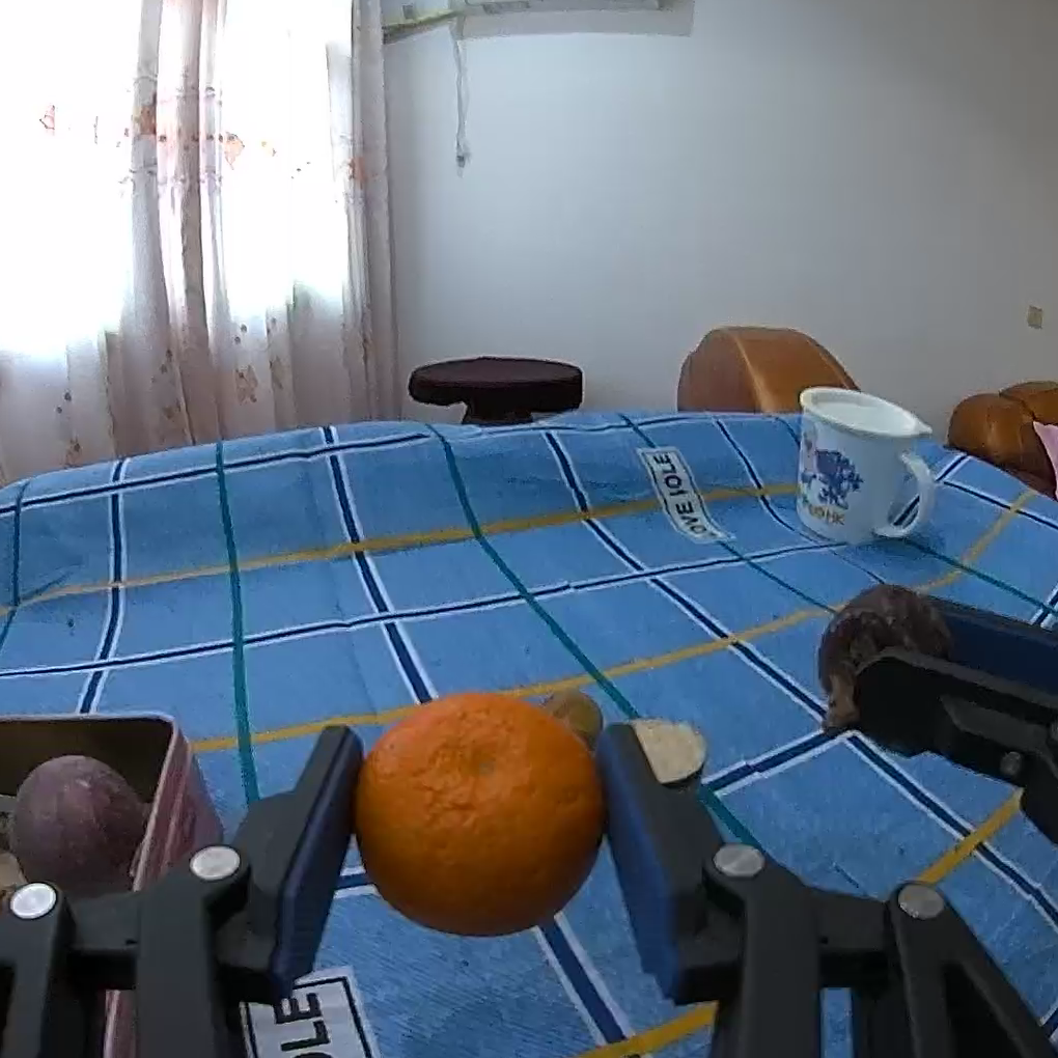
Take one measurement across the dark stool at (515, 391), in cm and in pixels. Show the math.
Real size ~ 57.9 cm
Edge pixels: (409, 391), (582, 391)
Apparent size = 582 - 409 = 173 px
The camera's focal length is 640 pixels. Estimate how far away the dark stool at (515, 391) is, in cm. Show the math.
Depth = focal length * real size / apparent size = 640 * 57.9 / 173 = 214.2 cm
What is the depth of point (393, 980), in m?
0.149
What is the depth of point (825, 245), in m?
1.953
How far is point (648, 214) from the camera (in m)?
2.079
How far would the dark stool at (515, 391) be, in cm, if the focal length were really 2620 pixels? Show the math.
Depth = focal length * real size / apparent size = 2620 * 57.9 / 173 = 876.9 cm
